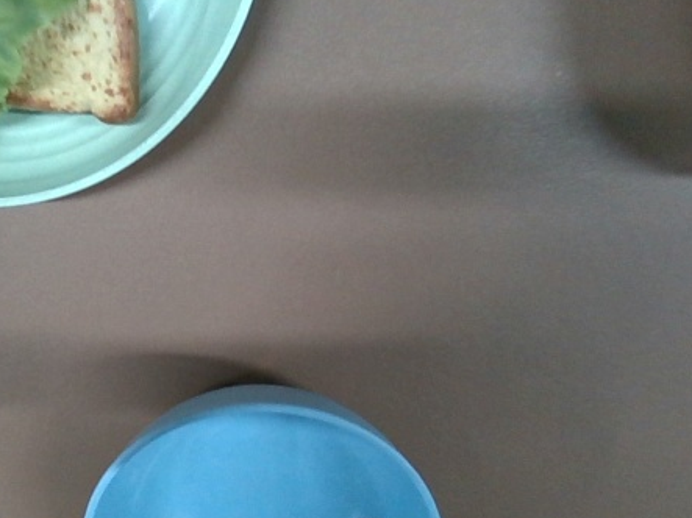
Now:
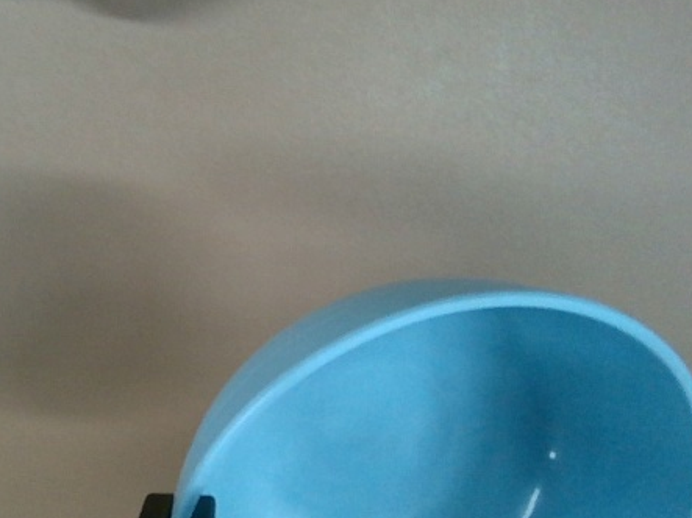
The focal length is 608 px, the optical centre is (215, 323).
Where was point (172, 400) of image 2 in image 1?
out of view
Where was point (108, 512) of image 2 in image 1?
out of view
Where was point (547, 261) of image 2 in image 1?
out of view
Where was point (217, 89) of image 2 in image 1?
out of view
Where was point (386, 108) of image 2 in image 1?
out of view
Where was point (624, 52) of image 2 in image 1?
out of view
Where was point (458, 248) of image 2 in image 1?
out of view
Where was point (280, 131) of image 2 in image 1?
out of view
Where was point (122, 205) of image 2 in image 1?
out of view
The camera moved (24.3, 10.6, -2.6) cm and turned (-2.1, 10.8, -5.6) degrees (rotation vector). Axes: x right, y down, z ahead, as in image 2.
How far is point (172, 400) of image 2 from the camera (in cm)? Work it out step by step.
In image 1: out of view, so can't triangulate
Depth by eye ≈ 36.7 cm
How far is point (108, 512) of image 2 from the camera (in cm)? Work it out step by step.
In image 1: out of view, so can't triangulate
Depth by eye ≈ 39.3 cm
